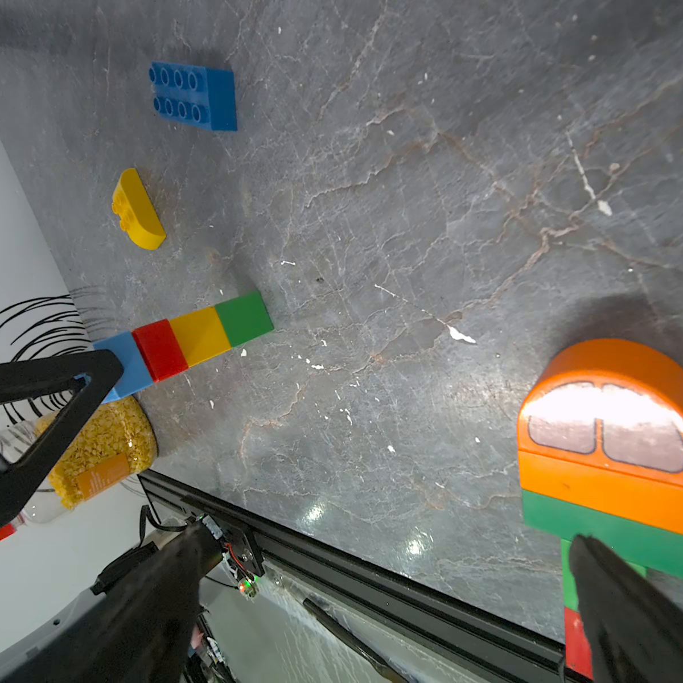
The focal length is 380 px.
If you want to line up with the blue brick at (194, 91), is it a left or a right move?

That's left.

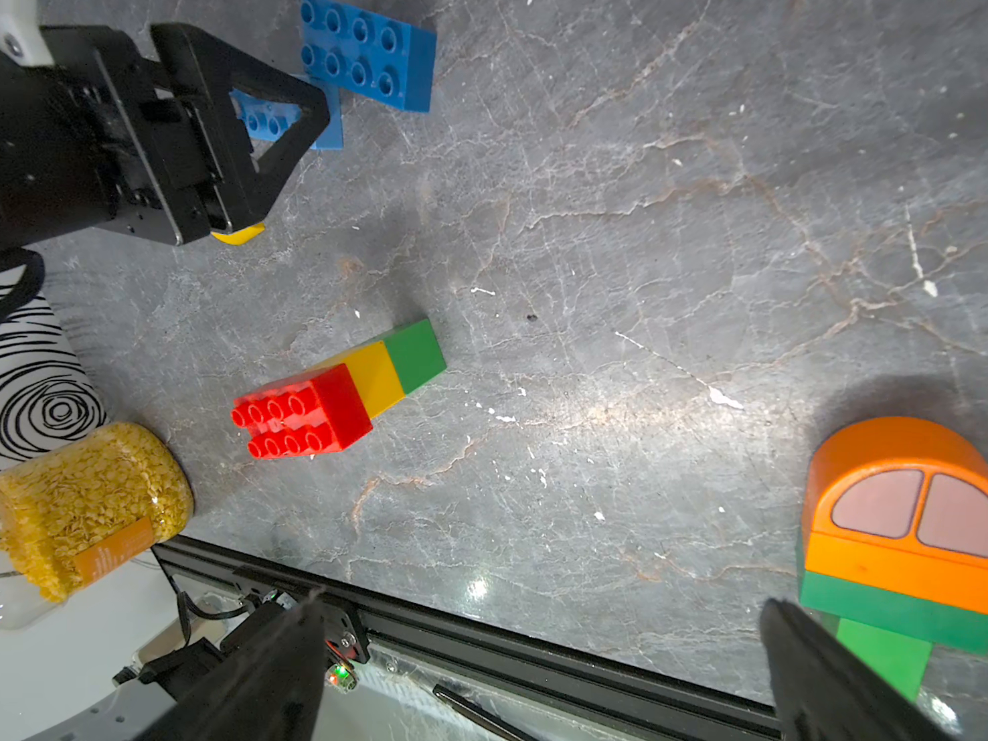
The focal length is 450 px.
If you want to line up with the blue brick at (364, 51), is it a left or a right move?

That's left.

